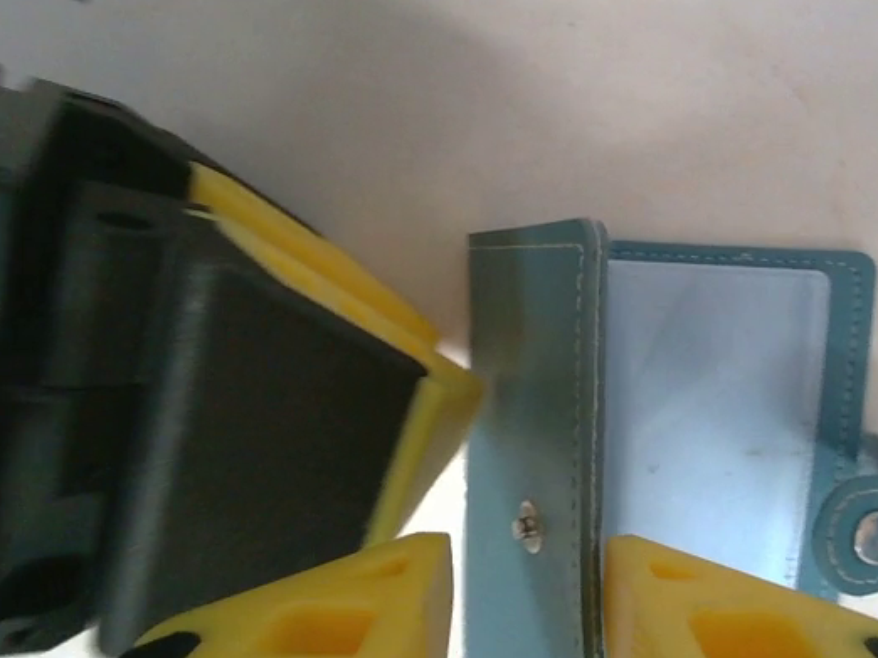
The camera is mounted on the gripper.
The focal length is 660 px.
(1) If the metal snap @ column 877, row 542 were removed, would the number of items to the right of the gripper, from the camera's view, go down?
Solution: yes
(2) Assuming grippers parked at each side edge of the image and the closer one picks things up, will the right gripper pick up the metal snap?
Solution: yes
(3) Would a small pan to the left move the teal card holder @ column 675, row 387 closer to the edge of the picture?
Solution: yes
